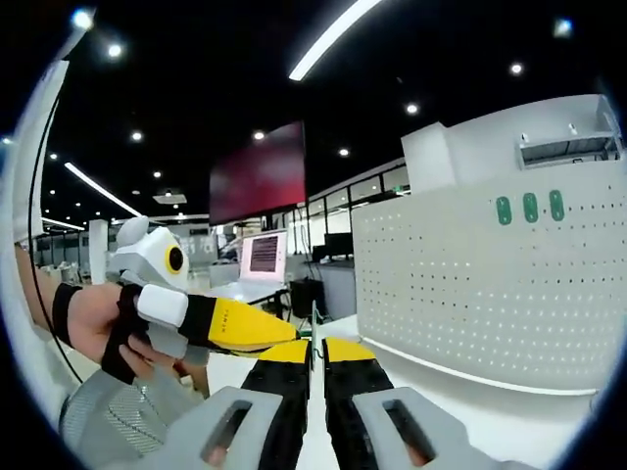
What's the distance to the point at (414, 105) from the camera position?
Approximately 1.945 metres.
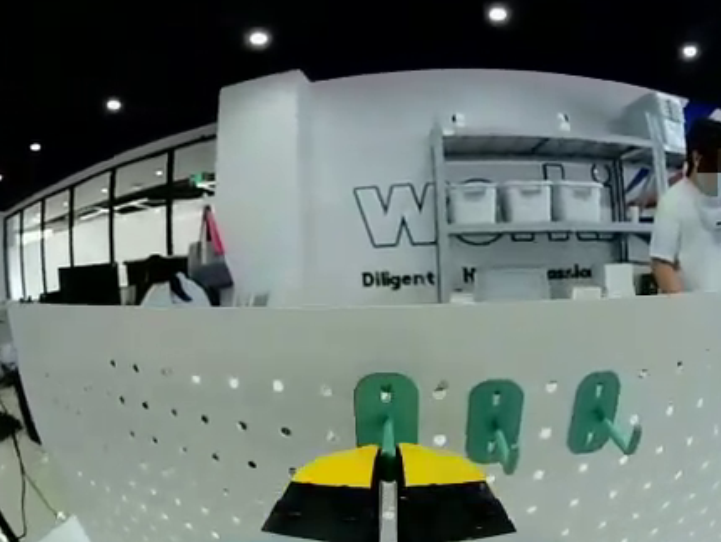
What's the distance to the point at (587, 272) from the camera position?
Approximately 2.261 metres.
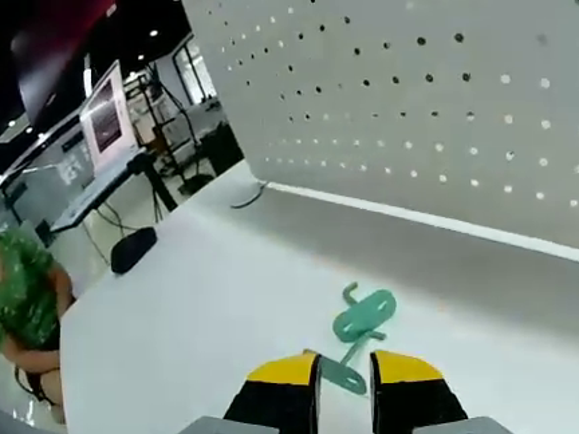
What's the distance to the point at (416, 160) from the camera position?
Approximately 0.199 metres.
